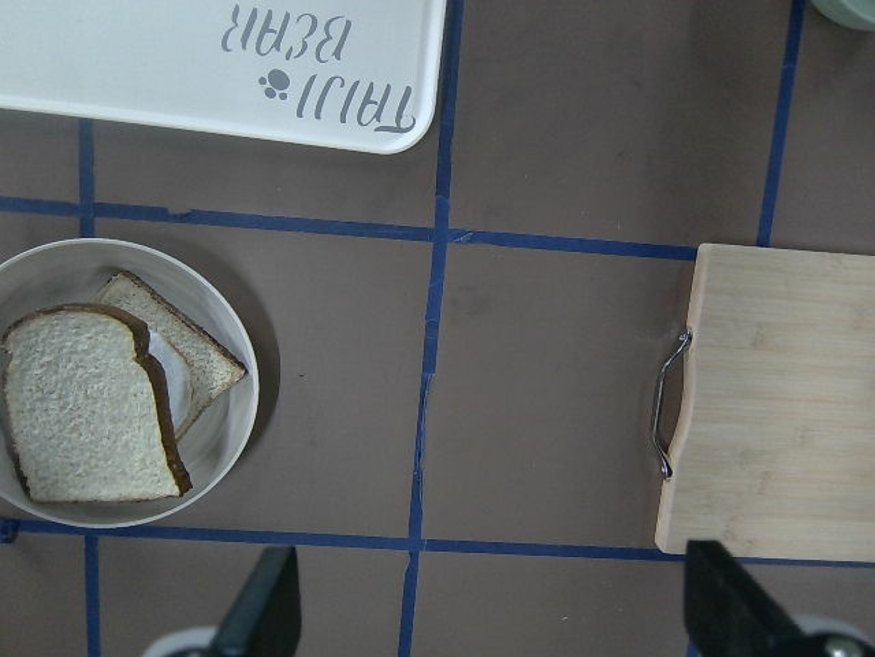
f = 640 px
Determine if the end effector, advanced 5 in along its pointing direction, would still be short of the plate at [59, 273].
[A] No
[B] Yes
B

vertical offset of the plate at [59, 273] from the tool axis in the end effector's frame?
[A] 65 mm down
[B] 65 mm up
B

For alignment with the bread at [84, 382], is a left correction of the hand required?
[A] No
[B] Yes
B

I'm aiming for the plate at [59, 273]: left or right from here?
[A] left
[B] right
A

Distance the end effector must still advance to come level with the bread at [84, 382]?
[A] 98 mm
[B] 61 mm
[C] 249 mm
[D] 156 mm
C

